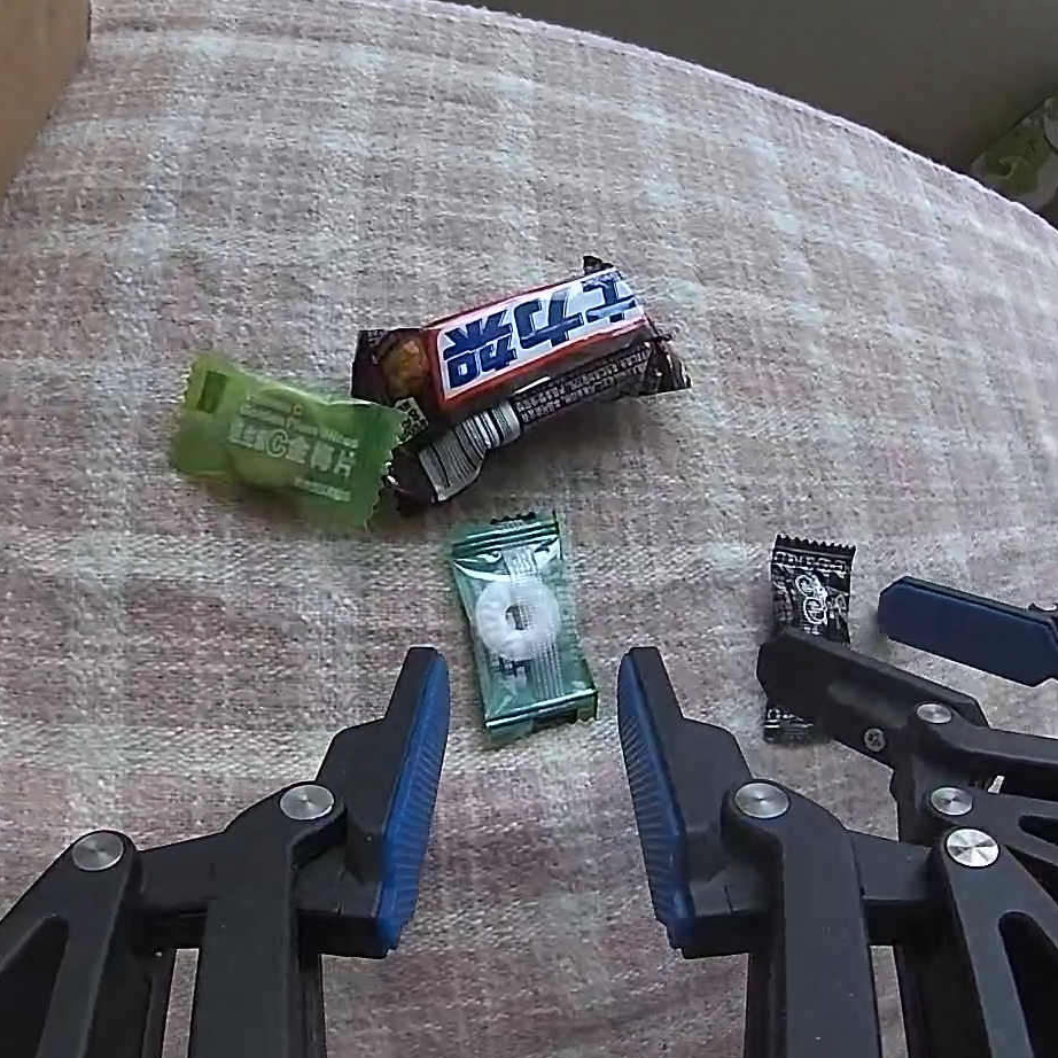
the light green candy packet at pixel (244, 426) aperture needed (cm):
2.1
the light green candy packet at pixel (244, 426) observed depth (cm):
13.6
